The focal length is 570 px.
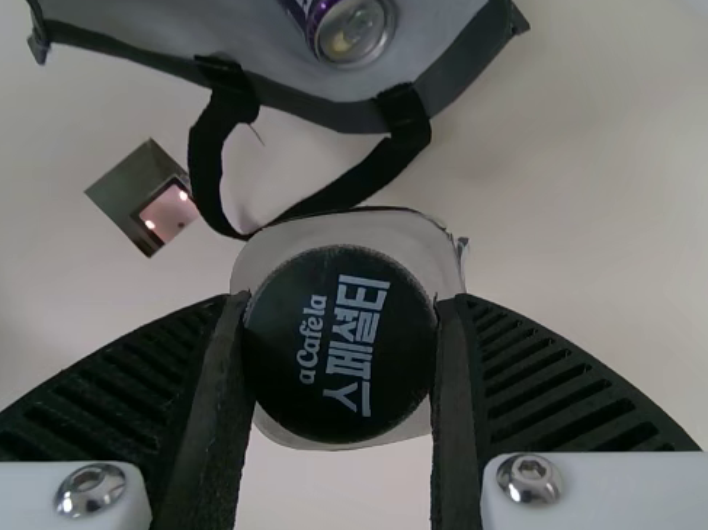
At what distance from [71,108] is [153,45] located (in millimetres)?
177

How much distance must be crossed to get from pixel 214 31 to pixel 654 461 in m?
0.335

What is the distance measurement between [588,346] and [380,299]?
313 mm

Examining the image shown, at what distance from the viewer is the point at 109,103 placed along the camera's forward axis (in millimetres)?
428

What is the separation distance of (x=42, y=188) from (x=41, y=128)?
0.047 m

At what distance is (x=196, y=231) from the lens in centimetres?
40.2

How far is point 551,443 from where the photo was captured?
7.6cm

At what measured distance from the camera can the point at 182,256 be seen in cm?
39.8

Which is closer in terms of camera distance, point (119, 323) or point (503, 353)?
point (503, 353)

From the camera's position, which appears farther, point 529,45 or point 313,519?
point 529,45

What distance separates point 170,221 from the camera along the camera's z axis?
0.405 m

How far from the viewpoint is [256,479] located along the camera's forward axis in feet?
1.179

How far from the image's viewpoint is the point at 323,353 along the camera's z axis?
0.354 feet

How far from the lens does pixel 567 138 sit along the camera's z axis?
0.415 metres

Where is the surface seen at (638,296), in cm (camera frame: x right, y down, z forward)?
(19.7, 2.2, 38.4)

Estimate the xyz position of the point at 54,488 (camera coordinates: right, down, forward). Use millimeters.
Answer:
(-33, 25, 64)

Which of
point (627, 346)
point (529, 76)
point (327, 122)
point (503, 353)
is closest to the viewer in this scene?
point (503, 353)

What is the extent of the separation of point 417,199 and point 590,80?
0.167 m

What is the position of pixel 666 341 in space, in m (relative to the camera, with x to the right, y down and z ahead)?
(0.213, 0.053, 0.376)

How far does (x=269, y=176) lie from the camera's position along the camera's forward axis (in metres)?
0.412

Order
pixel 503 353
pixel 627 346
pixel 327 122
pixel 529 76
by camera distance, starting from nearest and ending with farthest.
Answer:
pixel 503 353, pixel 327 122, pixel 627 346, pixel 529 76

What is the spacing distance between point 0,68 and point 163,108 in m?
0.127
